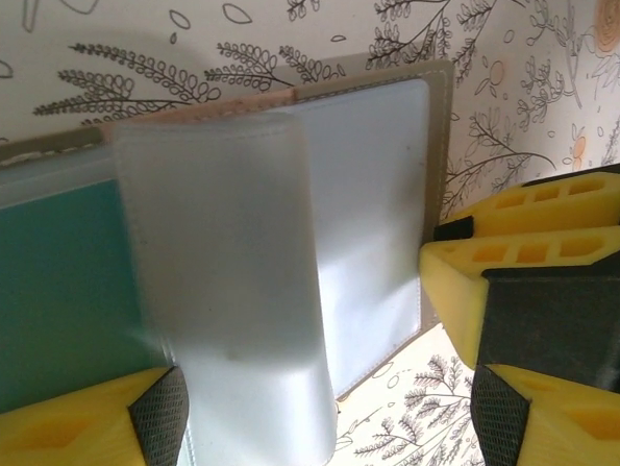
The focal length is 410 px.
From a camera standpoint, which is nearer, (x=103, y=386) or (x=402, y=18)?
(x=103, y=386)

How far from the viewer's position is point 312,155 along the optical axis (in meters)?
0.105

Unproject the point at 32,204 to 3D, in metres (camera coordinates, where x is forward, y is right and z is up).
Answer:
(0.076, -0.051, 0.005)

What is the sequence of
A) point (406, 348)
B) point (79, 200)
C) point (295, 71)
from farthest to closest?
point (406, 348) → point (295, 71) → point (79, 200)

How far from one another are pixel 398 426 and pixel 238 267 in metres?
0.132

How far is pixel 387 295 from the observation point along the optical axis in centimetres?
14.1

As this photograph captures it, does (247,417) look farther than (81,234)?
Yes

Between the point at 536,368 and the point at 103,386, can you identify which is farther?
the point at 536,368

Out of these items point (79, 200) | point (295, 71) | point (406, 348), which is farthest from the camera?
point (406, 348)

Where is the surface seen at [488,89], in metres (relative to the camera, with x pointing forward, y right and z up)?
(0.151, 0.068, 0.055)

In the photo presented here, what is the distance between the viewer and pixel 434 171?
0.145 metres

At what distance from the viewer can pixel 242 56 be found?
3.72 inches

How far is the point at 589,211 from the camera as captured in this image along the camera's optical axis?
4.86 inches

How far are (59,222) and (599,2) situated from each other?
23.2cm

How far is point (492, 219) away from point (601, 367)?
0.058 meters

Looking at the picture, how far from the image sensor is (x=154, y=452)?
7.8cm

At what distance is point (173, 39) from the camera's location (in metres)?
0.085

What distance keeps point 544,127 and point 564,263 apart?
112mm

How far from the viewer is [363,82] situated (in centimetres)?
11.6

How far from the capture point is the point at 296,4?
9.9 cm

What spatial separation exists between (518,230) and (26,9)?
142mm

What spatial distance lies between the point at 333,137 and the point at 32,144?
0.067 metres

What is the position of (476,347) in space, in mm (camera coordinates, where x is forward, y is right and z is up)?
(117, 49, -34)
